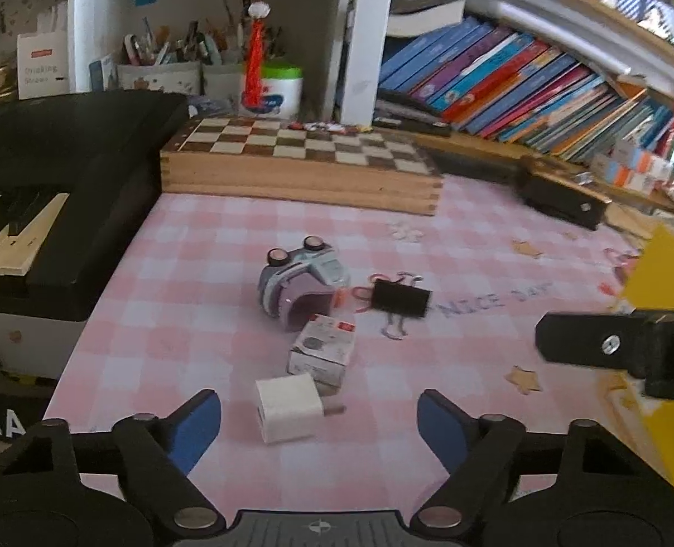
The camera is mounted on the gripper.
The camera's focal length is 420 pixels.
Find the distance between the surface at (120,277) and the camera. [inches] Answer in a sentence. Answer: From the look of it, the surface at (120,277) is 11.0 inches from the camera.
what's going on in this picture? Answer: an open black gripper faces a pink checked tablecloth with a toy car tipped over, a small box, a white plug adapter and a black binder clip, with a chessboard box and a shelf of books behind.
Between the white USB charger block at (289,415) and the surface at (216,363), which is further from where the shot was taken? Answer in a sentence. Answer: Ranking the surface at (216,363) and the white USB charger block at (289,415) by depth, the farther comes out as the surface at (216,363).
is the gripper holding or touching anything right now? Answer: no, the gripper is open and isn't holding anything.
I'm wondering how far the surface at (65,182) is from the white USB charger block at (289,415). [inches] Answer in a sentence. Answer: The vector from the white USB charger block at (289,415) to the surface at (65,182) has a length of 12.5 inches.
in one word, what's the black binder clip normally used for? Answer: fastening
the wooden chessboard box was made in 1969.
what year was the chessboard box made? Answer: in 1969
